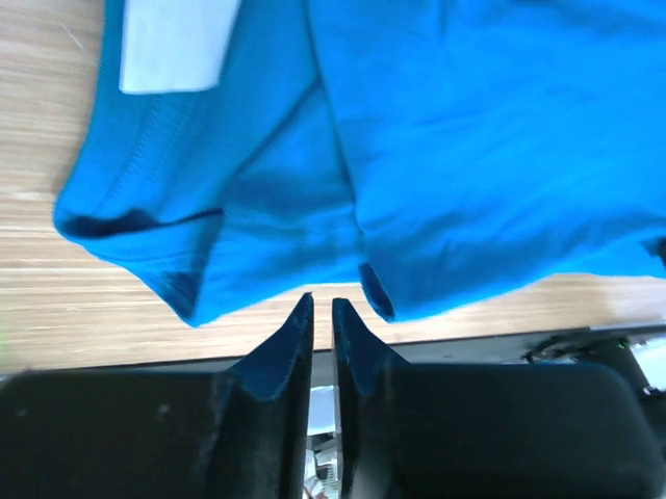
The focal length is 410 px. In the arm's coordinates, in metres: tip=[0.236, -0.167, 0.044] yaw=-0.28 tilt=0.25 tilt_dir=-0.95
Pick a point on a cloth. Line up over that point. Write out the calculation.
Cloth: pixel (442, 155)
Going straight down, the gripper lands at: (315, 257)
Gap right in the image ≈ 0.045 m
Gap up in the image ≈ 0.039 m
Image right, in the arm's axes = (cos(yaw), sin(yaw)) = (cos(-0.28), sin(-0.28)) = (0.961, -0.276)
Image up, in the arm's axes = (-sin(yaw), cos(yaw)) = (0.276, 0.961)
Move = gap right × image right + gap up × image up = 0.045 × (0.961, -0.276) + 0.039 × (0.276, 0.961) = (0.054, 0.025) m
Target = tip + move = (0.236, -0.167) + (0.054, 0.025) = (0.290, -0.142) m
Length of the move = √(0.054² + 0.025²) = 0.060 m
Lined up before moving (within 0.02 m)? 0.060 ≥ 0.02, so no
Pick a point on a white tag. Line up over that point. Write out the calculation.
White tag: pixel (174, 38)
Going straight down, the gripper lands at: (315, 257)
Gap right in the image ≈ -0.026 m
Gap up in the image ≈ 0.089 m
Image right, in the arm's axes = (cos(yaw), sin(yaw)) = (cos(-0.28), sin(-0.28)) = (0.961, -0.276)
Image up, in the arm's axes = (-sin(yaw), cos(yaw)) = (0.276, 0.961)
Move = gap right × image right + gap up × image up = -0.026 × (0.961, -0.276) + 0.089 × (0.276, 0.961) = (0.000, 0.093) m
Target = tip + move = (0.236, -0.167) + (0.000, 0.093) = (0.236, -0.074) m
Length of the move = √(0.000² + 0.093²) = 0.093 m
Lined up before moving (within 0.02 m)? 0.093 ≥ 0.02, so no
